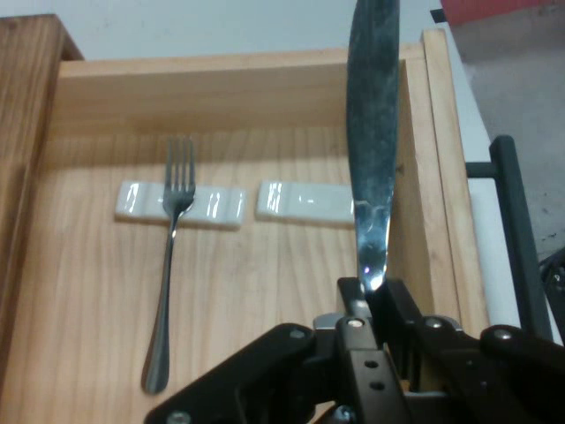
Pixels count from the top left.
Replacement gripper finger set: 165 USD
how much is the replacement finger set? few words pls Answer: 165 USD
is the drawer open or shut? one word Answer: Open
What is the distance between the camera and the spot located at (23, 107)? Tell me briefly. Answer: Depth: 422 mm.
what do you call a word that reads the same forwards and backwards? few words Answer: a palindrome
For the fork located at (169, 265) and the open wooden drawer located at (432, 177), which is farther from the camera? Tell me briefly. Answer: That would be the fork.
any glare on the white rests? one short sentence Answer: Yes, there are bright reflections on both white rests.
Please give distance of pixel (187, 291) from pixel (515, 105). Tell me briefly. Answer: Straight line: 1064 mm.
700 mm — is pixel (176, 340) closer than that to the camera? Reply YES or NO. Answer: YES
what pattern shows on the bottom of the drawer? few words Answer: light wood grain
